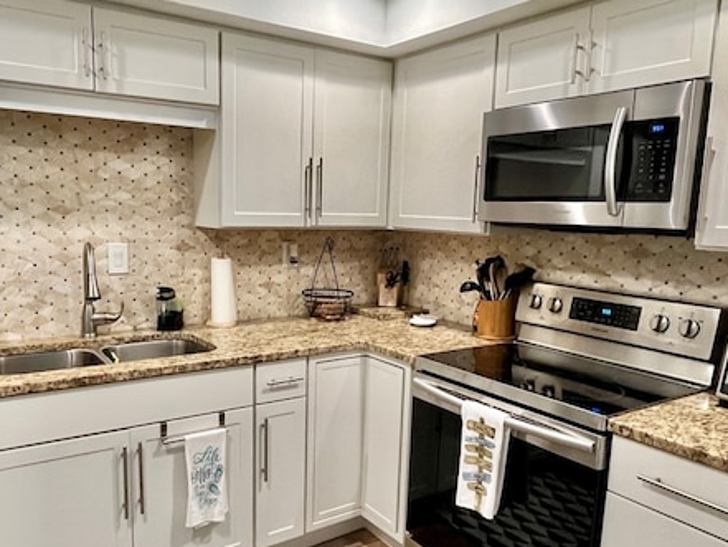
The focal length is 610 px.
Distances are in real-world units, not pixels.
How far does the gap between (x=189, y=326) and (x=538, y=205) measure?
5.17 ft

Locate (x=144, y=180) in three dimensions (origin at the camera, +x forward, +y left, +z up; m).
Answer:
(2.58, 0.94, 0.39)

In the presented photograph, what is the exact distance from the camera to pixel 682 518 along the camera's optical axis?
1520 mm

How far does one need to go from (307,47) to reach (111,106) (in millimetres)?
877

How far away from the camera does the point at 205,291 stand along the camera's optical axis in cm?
276

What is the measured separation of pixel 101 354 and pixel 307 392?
821 millimetres

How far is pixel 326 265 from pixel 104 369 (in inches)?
54.7

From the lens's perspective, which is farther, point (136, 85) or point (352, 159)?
point (352, 159)

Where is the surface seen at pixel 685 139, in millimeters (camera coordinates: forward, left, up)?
(1829, -935, 386)

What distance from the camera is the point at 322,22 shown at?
2.54 meters

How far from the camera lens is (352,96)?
282 centimetres

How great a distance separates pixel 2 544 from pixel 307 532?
3.77 ft

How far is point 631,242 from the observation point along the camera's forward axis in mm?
2331

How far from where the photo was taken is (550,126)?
217 cm

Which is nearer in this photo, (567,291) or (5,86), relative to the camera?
(5,86)

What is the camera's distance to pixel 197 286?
2.74 metres

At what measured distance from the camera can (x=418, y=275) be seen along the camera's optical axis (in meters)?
3.24

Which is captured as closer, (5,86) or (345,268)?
(5,86)

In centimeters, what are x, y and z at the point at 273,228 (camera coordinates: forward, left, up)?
(282, 42, 20)

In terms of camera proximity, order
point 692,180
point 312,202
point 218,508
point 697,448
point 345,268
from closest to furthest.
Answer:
point 697,448 < point 692,180 < point 218,508 < point 312,202 < point 345,268

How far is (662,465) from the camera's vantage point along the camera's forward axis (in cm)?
154

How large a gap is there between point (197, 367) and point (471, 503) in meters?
1.03

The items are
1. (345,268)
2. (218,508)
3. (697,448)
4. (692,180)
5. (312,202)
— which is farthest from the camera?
(345,268)
